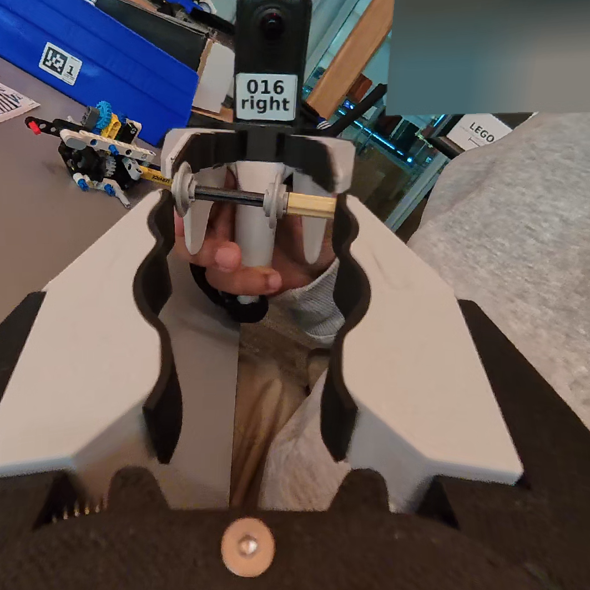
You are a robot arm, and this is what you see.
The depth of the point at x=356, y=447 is 77 millimeters.
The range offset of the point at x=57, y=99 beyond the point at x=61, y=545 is 395 millimeters.
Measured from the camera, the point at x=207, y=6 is 2370 millimeters away.
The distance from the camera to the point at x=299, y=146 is 207 millimeters.
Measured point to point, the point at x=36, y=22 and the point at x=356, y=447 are 546 millimeters apart.
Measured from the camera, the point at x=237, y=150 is 232 millimeters away.
